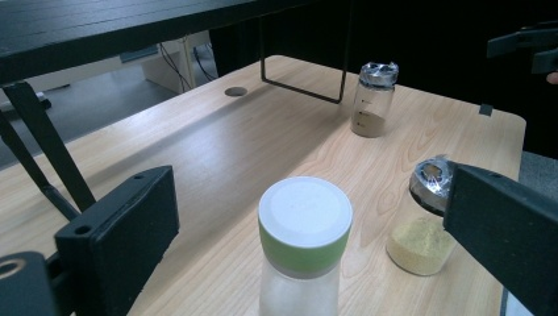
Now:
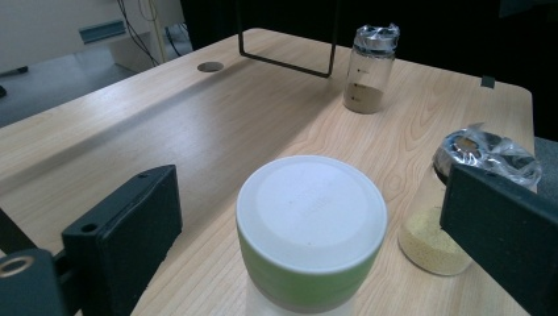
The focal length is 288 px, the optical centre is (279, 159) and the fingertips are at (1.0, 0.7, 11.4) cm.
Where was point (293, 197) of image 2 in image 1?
[293, 203]
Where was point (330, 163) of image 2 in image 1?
[321, 183]
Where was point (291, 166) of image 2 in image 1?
[295, 183]
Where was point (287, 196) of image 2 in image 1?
[290, 202]
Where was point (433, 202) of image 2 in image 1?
[415, 215]
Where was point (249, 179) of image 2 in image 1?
[267, 191]
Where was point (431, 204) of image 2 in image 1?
[413, 217]
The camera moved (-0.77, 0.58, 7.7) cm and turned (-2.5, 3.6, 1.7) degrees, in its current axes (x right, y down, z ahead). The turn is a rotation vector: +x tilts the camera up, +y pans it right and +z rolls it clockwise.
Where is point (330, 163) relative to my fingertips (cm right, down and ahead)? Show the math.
Match in image 1: (321, 183)
Lens distortion: small
Without the rotation = (321, 183) rotated by (2.5, -3.6, -1.7) degrees = (303, 169)
Shift in x = 303 - 330 = -27 px
Pixels from centre = 303 - 279 = 24 px
Depth = (focal length × move right - pixels from centre × move ahead) / shift = (288 × (-0.77) - 24 × 7.7) / (-27) = (-221.76 - 184.8) / (-27) = -406.56 / (-27) = 15.1 cm
Right of the camera = (x - centre x) × depth / focal length = (330 - 279) × 15.1 / 288 = 2.7 cm
Down from the camera = (y - centre y) × depth / focal length = (163 - 159) × 15.1 / 288 = 0.2 cm
From the fingertips = (right, down, depth) - fingertips = (2.7, 0.2, 15.1) - (1.0, 0.7, 11.4) = (1.7, -0.5, 3.7) cm
Is that point where the fingertips would close? no
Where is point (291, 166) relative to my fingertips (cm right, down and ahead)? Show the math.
Match in image 1: (295, 183)
Lens distortion: small, but the point shifts too little to triangulate reliably
Depth ≈ 14.9 cm
Right of the camera = (x - centre x) × depth / focal length = (291 - 279) × 14.9 / 288 = 0.6 cm
Down from the camera = (y - centre y) × depth / focal length = (166 - 159) × 14.9 / 288 = 0.4 cm
From the fingertips = (right, down, depth) - fingertips = (0.6, 0.4, 14.9) - (1.0, 0.7, 11.4) = (-0.4, -0.3, 3.5) cm
Is that point where the fingertips would close? no
